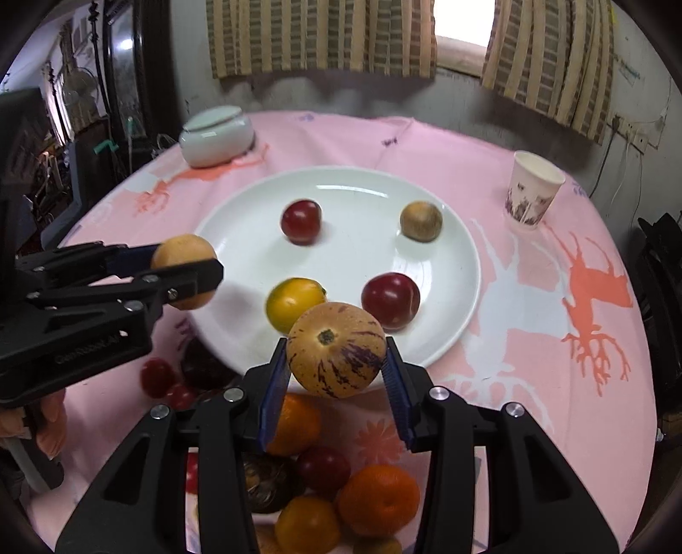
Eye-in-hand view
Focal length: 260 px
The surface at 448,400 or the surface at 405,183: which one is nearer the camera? the surface at 448,400
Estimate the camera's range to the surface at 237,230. 0.256 m
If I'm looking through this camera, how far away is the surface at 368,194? 0.286 m
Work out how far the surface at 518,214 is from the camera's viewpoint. 0.261 m
